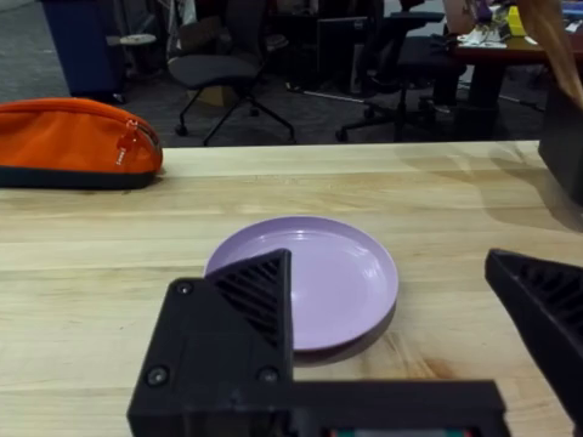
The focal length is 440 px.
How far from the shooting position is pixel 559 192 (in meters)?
0.550

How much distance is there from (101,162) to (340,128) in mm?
2289

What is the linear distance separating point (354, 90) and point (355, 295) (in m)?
3.214

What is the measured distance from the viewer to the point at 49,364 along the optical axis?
1.162 feet

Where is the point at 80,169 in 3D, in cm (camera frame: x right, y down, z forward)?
(-26.5, -6.2, 55.7)

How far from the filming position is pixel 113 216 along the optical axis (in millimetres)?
525

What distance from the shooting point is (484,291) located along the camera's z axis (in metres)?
0.411

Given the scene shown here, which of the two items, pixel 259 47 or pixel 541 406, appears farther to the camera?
pixel 259 47

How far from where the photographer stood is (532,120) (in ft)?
9.583

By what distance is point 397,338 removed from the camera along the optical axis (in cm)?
37.0

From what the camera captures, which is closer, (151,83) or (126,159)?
(126,159)

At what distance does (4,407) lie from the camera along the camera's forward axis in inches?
12.80

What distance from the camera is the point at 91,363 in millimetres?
355

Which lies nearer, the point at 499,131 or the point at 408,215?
the point at 408,215

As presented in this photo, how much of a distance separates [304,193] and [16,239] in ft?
1.090

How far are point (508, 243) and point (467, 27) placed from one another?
4.616 feet

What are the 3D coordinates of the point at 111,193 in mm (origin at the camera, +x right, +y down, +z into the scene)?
(-231, -32, 567)
